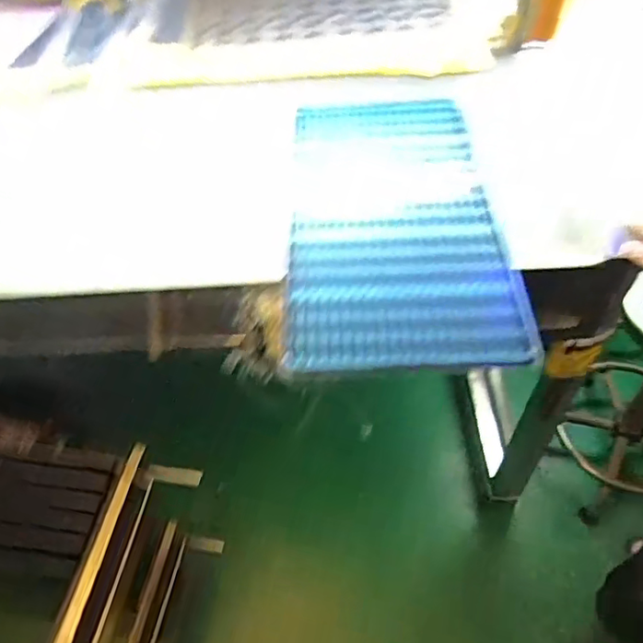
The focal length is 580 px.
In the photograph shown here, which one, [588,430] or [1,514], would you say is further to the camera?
[588,430]

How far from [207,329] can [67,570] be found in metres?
0.348

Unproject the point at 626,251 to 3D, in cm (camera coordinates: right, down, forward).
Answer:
(34.6, -8.0, 65.4)

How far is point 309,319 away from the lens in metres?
0.612

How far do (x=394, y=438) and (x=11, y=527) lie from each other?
0.806 metres

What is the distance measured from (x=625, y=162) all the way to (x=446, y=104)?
62.4 centimetres

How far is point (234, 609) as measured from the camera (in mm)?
1264

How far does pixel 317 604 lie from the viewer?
129.7 cm

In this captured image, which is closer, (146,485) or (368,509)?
(146,485)

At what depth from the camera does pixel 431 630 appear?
127.6 centimetres

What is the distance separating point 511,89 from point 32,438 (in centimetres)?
100.0

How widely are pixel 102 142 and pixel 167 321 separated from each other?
437 millimetres

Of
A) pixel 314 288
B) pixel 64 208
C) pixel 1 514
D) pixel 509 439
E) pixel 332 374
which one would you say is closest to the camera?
pixel 332 374

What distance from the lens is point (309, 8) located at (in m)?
1.152

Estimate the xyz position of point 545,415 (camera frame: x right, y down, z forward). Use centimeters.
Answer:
(44.4, 18.5, 114.3)

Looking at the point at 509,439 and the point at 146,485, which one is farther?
the point at 509,439

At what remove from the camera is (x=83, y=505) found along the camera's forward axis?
0.769 m

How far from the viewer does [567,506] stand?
1292mm

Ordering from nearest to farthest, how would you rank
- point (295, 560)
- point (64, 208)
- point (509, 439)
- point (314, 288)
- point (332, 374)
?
point (332, 374) < point (314, 288) < point (64, 208) < point (509, 439) < point (295, 560)

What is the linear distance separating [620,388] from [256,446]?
2.925ft

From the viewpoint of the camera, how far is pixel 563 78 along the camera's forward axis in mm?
1082

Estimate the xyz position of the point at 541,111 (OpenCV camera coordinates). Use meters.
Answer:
(0.432, -0.414, 1.136)

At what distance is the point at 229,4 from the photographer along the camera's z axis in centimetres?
120.5
